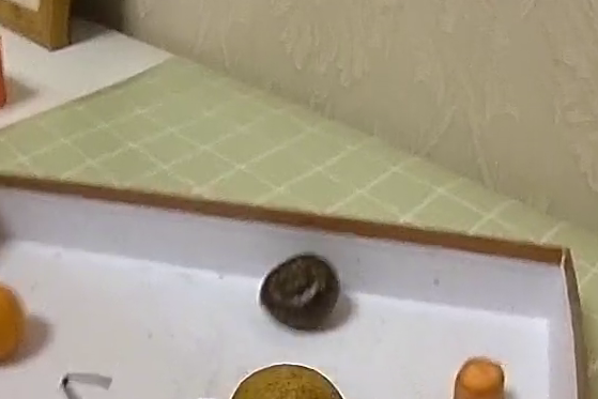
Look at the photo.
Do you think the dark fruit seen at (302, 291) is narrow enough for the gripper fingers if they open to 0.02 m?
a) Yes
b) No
b

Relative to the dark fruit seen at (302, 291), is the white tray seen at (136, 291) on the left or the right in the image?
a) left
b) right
a

